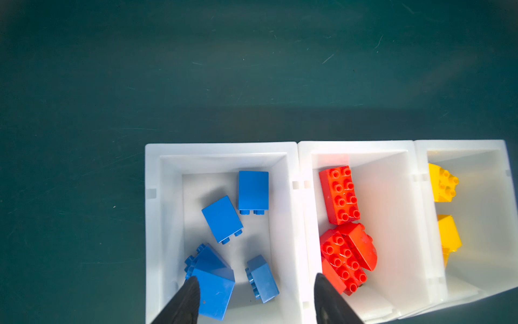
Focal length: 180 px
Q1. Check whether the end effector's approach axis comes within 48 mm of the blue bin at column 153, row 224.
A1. no

